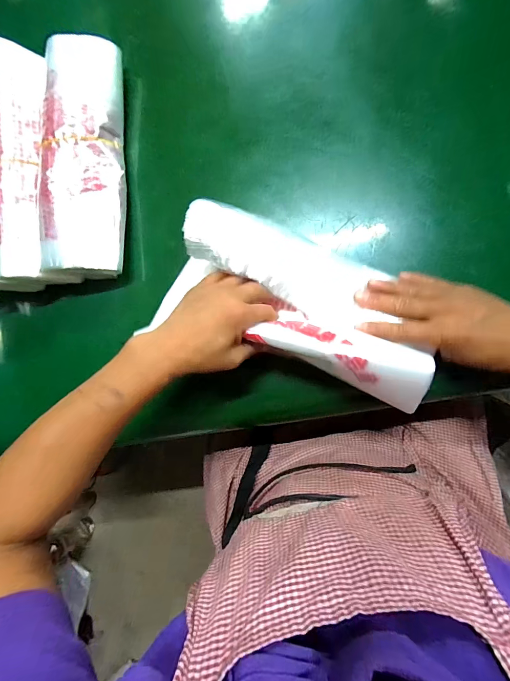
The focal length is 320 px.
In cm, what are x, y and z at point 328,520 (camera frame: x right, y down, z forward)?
(5.9, 14.5, 25.5)

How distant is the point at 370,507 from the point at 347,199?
323mm

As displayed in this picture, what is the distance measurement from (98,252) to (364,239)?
1.043 feet

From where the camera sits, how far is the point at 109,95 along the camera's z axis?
1.337ft

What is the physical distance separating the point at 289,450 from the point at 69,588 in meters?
1.106

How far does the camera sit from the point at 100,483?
1.106 meters

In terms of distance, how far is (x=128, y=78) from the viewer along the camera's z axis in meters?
0.434

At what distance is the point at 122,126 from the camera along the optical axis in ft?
1.378

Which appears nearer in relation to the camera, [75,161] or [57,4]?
[75,161]

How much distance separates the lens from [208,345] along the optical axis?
283mm

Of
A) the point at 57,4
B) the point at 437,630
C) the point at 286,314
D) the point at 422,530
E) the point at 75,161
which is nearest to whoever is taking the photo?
the point at 437,630

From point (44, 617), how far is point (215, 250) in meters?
0.311

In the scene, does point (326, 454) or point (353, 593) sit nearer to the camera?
point (353, 593)

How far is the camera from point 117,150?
41.4 centimetres

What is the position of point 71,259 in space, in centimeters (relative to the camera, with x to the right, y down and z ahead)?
(-22.0, -9.8, 38.1)

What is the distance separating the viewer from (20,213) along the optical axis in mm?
390

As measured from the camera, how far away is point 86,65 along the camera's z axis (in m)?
0.401

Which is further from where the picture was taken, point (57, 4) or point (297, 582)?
point (57, 4)

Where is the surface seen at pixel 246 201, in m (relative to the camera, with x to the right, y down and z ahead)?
(-0.010, -0.171, 0.390)

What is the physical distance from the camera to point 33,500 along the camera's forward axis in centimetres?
22.9

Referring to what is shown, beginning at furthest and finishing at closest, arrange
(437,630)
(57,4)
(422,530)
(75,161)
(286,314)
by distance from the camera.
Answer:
(57,4), (75,161), (286,314), (422,530), (437,630)

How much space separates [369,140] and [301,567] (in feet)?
1.398

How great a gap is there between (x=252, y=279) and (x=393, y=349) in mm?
151
